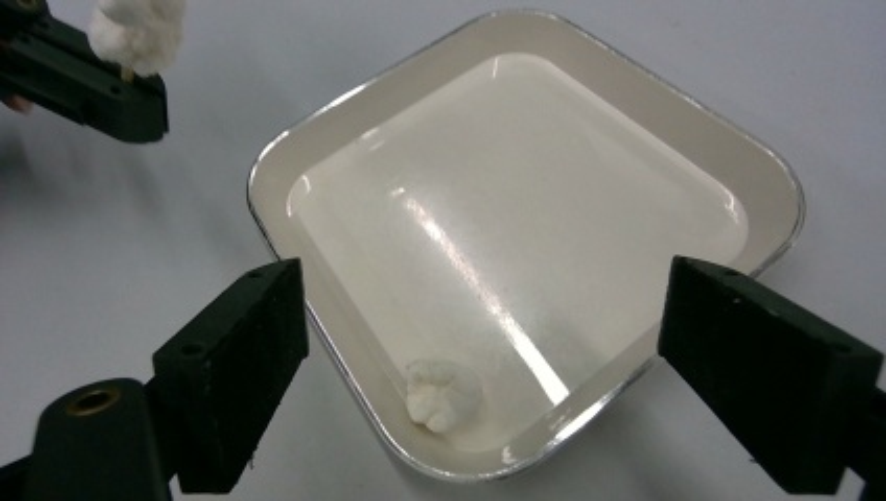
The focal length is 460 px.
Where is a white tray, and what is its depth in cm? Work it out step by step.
Location: (487, 197)
Endpoints: (331, 349), (697, 105)
Span in the image = √((697 − 331)² + (349 − 105)²) = 440 px
Physical span ≈ 15.2 cm
Distance = focal length × physical span / span in the image = 460 × 15.2 / 440 = 15.9 cm
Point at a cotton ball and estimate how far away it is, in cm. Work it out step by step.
Location: (444, 391)
Endpoints: (408, 395), (481, 395)
Span in the image = 481 − 408 = 73 px
Physical span ≈ 2.1 cm
Distance = focal length × physical span / span in the image = 460 × 2.1 / 73 = 13.2 cm
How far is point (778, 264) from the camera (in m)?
0.15
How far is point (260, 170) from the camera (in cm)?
17.6
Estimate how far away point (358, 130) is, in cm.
19.6
